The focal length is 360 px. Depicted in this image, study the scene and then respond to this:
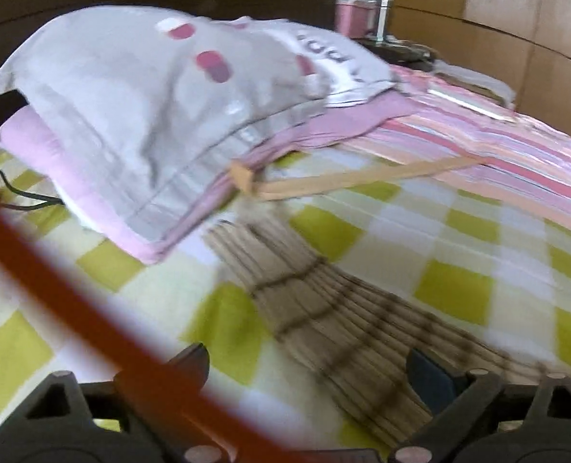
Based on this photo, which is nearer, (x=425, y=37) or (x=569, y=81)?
(x=569, y=81)

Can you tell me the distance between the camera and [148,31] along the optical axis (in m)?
0.29

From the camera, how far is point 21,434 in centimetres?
5.0

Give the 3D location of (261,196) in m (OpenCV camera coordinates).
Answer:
(-0.020, -0.029, 0.296)

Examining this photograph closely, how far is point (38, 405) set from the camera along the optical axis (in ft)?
0.22

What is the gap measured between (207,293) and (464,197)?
304 millimetres

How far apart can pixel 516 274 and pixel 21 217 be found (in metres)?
0.43

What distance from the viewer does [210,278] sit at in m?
0.22

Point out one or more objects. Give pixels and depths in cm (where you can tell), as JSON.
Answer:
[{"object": "grey pillow", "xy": [159, 101], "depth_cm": 26.4}, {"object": "blurred orange cable", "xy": [27, 272]}, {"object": "green-and-white checked sheet", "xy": [496, 245], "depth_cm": 27.8}, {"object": "tan strip", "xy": [352, 180], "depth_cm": 36.0}]

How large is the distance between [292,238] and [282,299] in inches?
2.54

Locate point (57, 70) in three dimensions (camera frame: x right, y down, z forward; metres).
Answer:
(-0.204, -0.149, 0.249)

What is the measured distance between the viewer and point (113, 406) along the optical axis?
78mm

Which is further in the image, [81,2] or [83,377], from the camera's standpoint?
[81,2]

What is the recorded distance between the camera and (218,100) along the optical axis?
300 millimetres

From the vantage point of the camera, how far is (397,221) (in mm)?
298

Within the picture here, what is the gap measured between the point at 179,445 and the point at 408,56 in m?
1.34

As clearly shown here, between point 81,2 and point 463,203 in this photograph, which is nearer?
point 463,203

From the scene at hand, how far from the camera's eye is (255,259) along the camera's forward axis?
0.22 m
